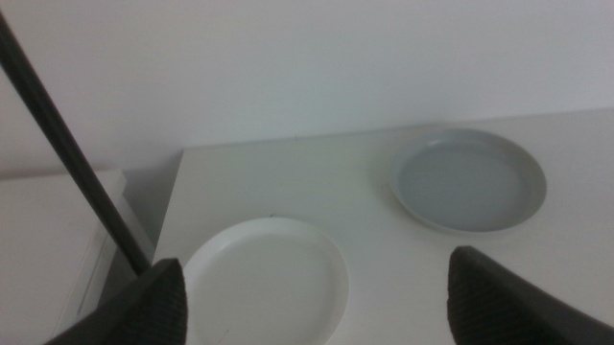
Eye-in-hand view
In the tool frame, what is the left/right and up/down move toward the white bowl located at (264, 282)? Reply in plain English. It needs 5.2 centimetres to the left and 22.2 centimetres down.
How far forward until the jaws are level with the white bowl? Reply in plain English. Looks like 30.5 centimetres.
